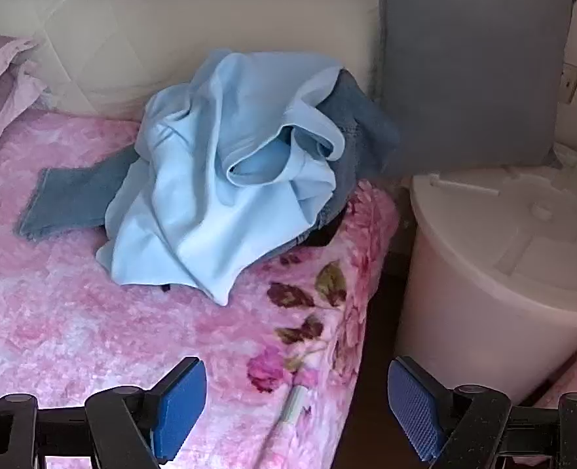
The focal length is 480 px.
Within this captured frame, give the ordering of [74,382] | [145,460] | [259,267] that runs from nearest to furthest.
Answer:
[145,460] → [74,382] → [259,267]

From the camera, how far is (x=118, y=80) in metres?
0.881

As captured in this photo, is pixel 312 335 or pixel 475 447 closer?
pixel 475 447

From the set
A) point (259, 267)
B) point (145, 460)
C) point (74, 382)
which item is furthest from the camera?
point (259, 267)

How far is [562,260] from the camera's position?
71.3 cm

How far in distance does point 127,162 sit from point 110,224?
0.143 meters

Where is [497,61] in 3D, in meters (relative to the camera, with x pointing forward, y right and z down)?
(0.726, 0.348, -0.291)

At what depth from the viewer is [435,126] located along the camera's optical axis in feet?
2.537

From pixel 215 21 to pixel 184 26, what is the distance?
61mm

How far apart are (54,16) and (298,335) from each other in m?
0.805

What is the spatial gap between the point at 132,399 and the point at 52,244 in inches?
27.94

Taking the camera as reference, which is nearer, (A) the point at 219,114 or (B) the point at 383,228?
(A) the point at 219,114

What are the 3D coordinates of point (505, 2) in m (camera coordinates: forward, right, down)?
(0.678, 0.354, -0.383)

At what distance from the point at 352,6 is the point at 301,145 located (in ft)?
1.207

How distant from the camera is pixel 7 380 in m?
0.548

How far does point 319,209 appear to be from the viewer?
0.610 metres

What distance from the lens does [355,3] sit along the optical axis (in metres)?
0.784

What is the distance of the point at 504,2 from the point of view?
0.677m

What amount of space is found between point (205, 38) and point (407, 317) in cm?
69.1

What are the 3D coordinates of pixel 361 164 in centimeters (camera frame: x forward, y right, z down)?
(68.8, 10.5, -10.0)

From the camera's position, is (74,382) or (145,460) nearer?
(145,460)

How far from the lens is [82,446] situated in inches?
3.31

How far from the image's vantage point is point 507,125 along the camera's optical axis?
2.603ft
